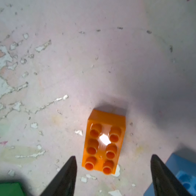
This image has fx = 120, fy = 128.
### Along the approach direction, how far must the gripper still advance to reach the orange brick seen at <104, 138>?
1.4 centimetres.

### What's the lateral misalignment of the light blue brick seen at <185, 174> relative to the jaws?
Estimate: 6.5 centimetres to the right.

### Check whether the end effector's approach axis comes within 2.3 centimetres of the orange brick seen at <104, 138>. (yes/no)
yes

